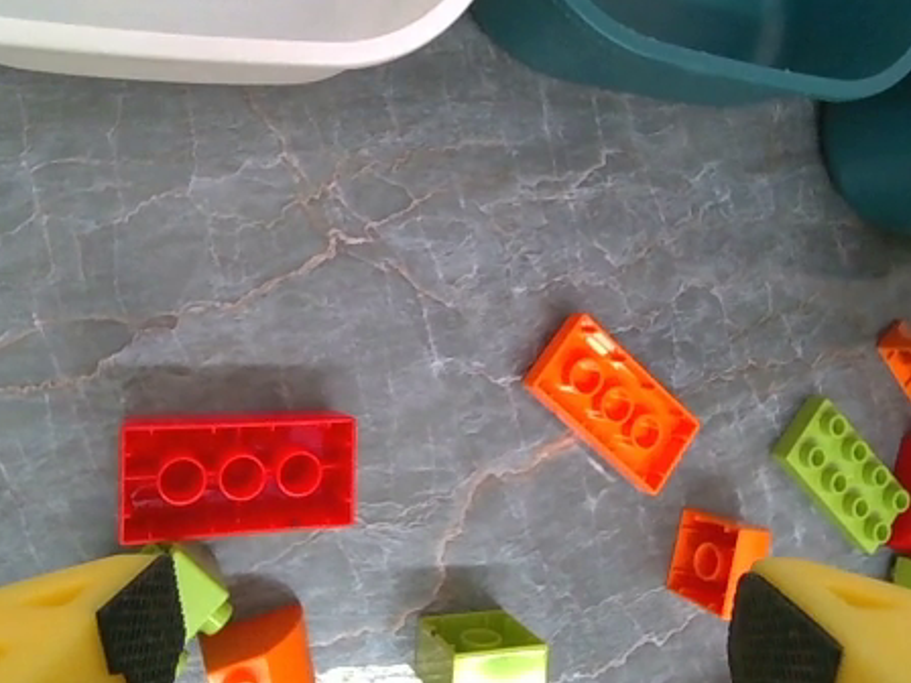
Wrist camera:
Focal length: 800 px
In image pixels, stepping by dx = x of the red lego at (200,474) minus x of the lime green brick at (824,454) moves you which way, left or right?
Left.
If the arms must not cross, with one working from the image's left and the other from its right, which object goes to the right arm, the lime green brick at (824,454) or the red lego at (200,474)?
The lime green brick.
